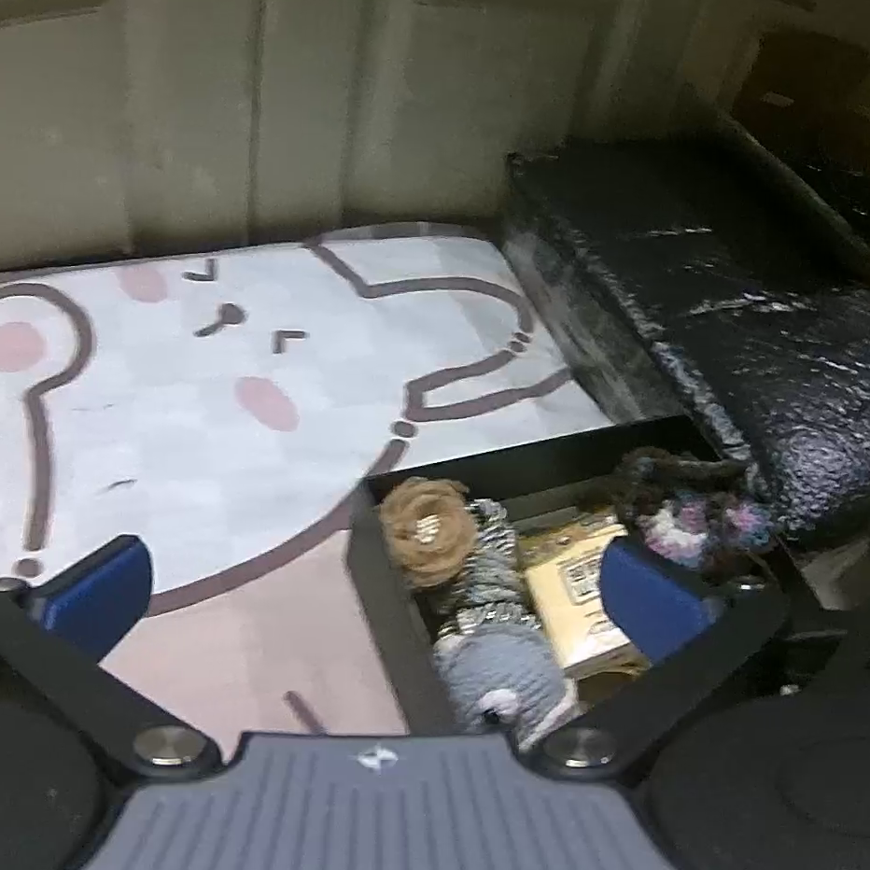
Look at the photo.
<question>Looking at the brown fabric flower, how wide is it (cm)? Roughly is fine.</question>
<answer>4 centimetres.</answer>
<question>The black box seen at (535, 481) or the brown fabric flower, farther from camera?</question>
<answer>The black box.</answer>
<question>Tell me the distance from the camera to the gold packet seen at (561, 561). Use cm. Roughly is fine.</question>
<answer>31 centimetres.</answer>
